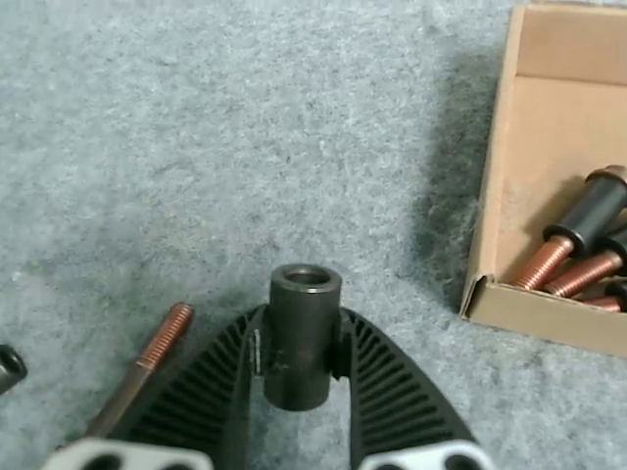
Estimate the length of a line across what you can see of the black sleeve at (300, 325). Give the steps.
Actual size: about 4.1 cm
Edges: (286, 409), (311, 264)
Size in the image = sqrt((311 - 286)^2 + (409 - 264)^2) = 147 px
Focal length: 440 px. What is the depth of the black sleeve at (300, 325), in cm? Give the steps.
Depth = focal length * actual size / size in the image = 440 * 4.1 / 147 = 12.3 cm
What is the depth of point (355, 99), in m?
0.24
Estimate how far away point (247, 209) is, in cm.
20.8
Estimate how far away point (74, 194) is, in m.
0.22
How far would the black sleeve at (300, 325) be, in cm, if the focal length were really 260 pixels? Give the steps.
Depth = focal length * actual size / size in the image = 260 * 4.1 / 147 = 7.3 cm
